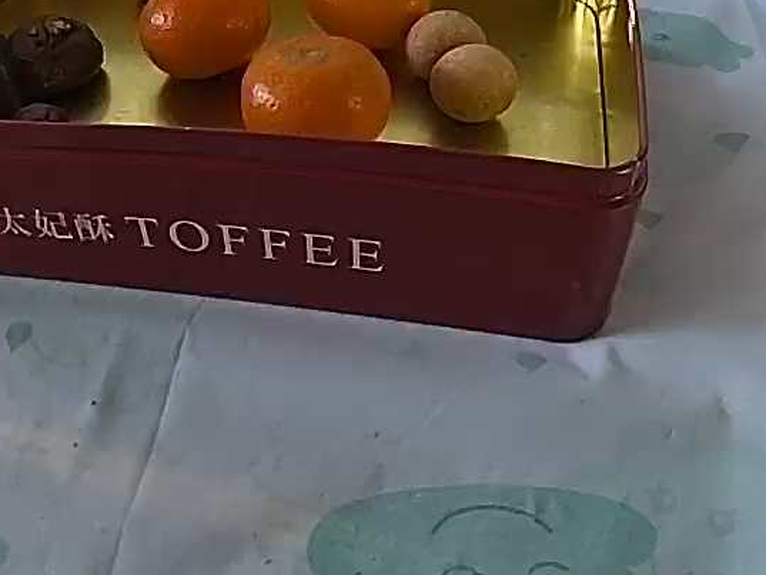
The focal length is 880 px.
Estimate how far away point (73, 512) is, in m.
0.181
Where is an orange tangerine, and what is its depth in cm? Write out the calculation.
Location: (317, 80)
Edges: (241, 83), (391, 90)
Apparent span = sqrt((391 - 241)**2 + (90 - 83)**2) = 150 px
Actual span ~ 4.1 cm
Distance from the camera = focal length * actual span / apparent span = 880 * 4.1 / 150 = 24.1 cm
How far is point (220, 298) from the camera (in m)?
0.216
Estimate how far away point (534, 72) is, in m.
0.273
